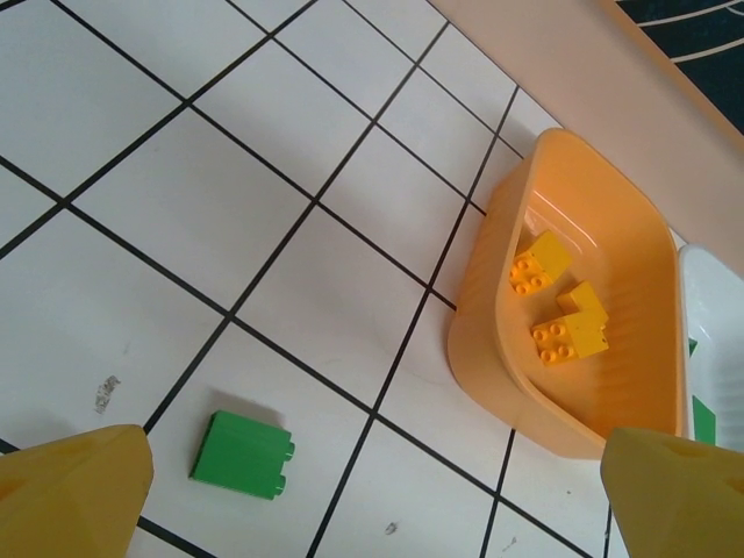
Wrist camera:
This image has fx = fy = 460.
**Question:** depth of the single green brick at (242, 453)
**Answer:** 212 mm

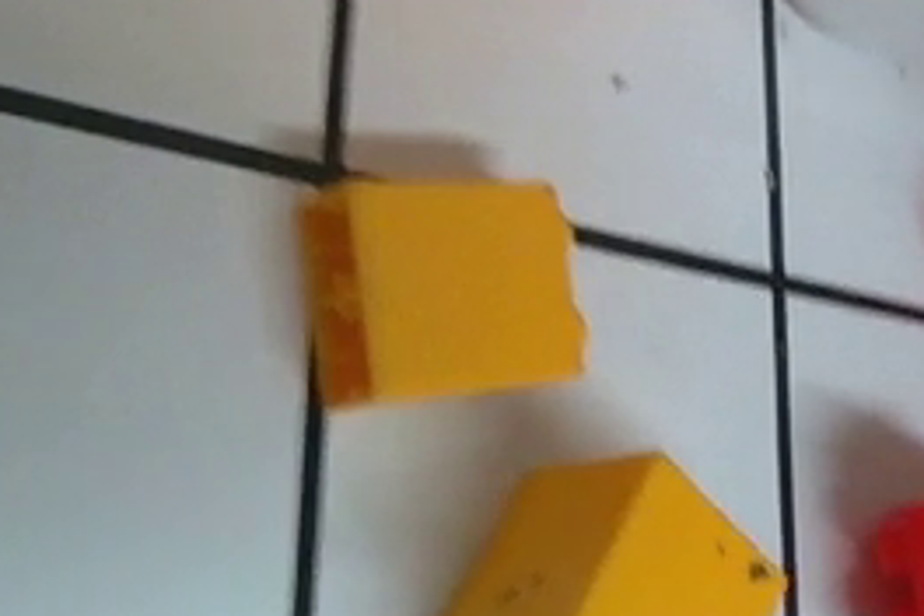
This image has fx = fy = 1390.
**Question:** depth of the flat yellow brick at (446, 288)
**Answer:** 202 mm

